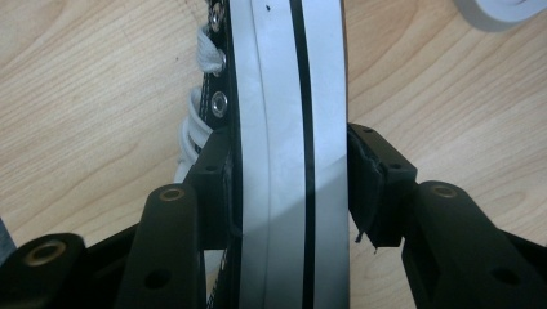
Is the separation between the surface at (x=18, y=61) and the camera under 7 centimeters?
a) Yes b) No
b)
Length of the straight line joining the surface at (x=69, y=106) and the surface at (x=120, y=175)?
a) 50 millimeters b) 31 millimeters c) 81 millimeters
a)
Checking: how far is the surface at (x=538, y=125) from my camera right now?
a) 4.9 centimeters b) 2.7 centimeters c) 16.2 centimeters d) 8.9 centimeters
c)
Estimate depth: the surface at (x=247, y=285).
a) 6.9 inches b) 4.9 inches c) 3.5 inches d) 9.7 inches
c)
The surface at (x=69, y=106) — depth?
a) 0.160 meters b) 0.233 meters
a)
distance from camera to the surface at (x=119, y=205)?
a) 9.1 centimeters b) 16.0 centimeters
b)
